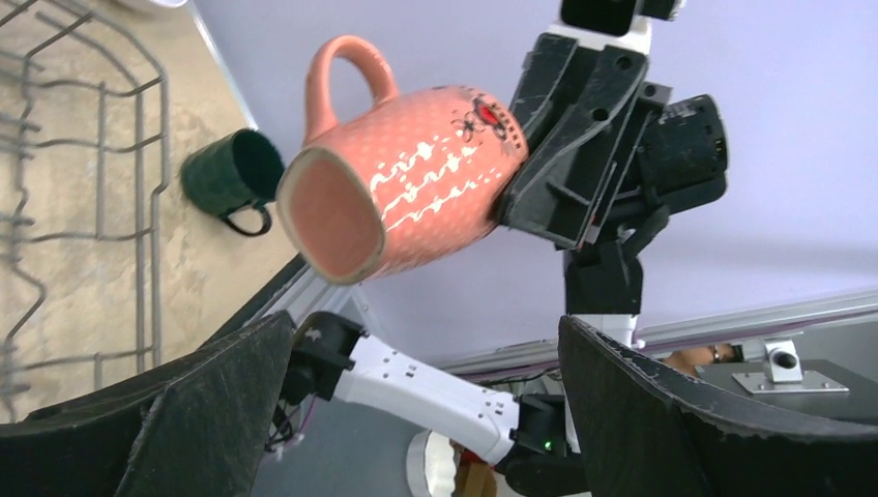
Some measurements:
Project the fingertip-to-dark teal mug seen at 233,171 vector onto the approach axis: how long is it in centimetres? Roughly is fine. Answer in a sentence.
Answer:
To be level with the dark teal mug seen at 233,171, the gripper must still advance 31 centimetres.
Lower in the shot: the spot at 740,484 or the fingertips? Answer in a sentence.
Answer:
The spot at 740,484 is lower in the shot.
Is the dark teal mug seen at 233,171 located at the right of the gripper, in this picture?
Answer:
No.
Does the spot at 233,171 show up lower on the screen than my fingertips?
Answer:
No.
